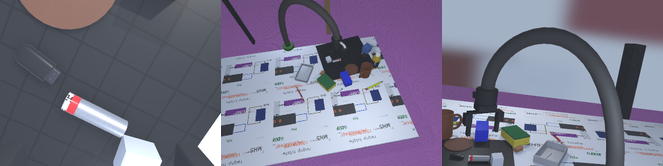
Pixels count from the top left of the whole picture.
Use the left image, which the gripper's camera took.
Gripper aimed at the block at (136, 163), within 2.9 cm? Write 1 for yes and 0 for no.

0

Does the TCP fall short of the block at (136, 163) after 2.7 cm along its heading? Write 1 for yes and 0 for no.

1

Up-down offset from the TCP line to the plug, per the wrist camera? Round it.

Shift 4 cm up to line up.

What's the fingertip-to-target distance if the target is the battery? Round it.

Roughly 7 cm.

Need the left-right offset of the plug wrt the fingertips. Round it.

Roughly 6 cm left.

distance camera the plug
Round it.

The depth is 18 cm.

